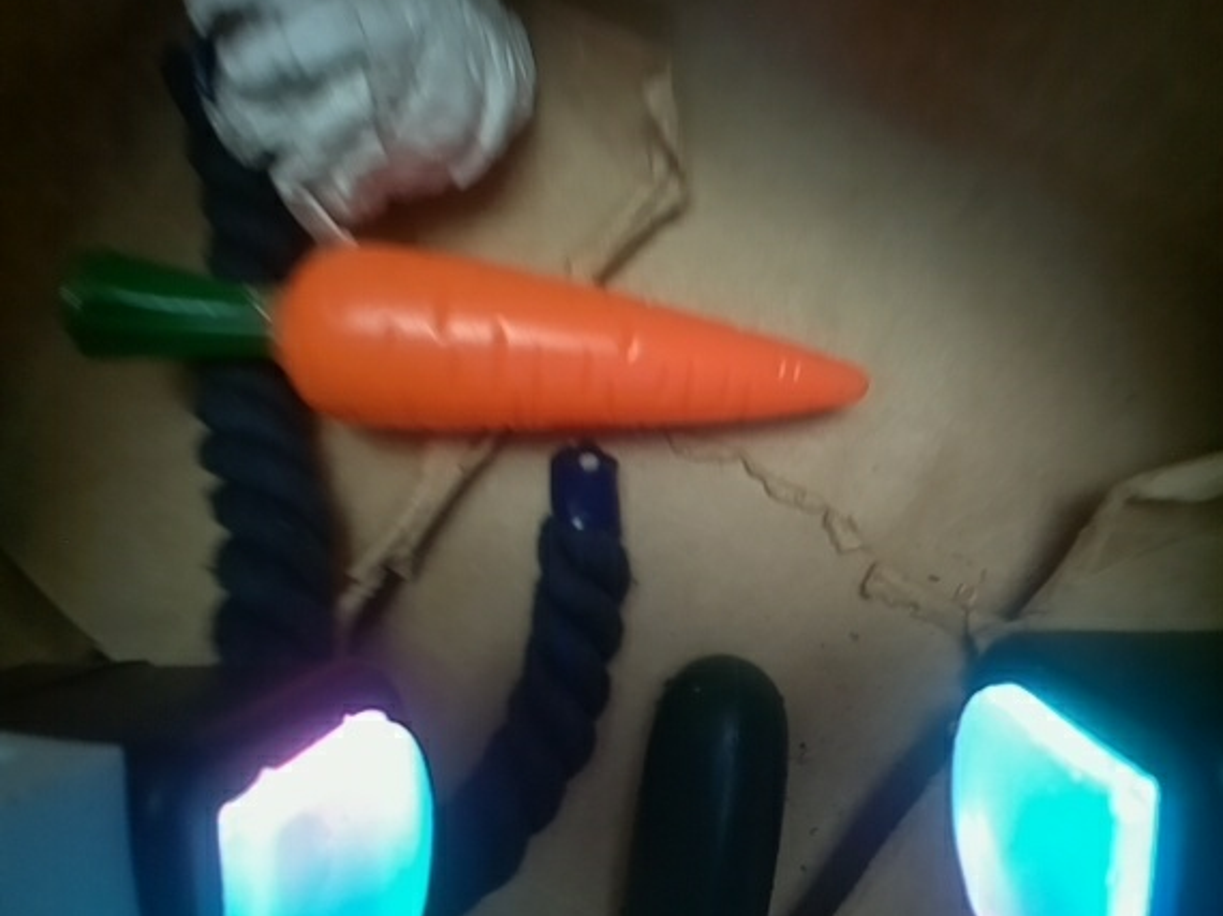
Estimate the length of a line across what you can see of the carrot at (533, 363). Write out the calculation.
Actual size: about 14.0 cm
Endpoints: (66, 281), (821, 414)
Size in pixels = sqrt((821 - 66)^2 + (414 - 281)^2) = 767 px
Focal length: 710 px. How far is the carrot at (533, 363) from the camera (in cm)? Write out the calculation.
Depth = focal length * actual size / size in pixels = 710 * 14.0 / 767 = 13.0 cm
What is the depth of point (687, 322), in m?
0.126
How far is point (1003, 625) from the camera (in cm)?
14.1
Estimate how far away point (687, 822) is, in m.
0.129
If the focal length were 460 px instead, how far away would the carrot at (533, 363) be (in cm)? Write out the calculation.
Depth = focal length * actual size / size in pixels = 460 * 14.0 / 767 = 8.4 cm
